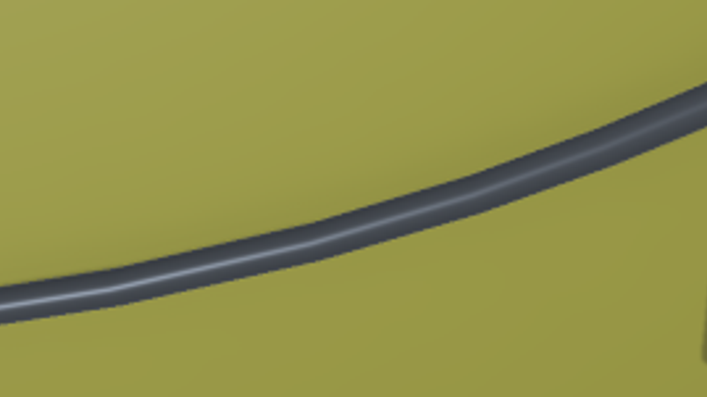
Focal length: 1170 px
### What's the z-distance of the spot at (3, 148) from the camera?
18.2 centimeters

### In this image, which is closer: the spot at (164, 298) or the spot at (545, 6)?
the spot at (545, 6)

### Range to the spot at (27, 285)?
18.9 centimeters

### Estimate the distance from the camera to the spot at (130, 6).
16.9 centimeters

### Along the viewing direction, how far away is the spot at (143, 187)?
18.3 centimeters

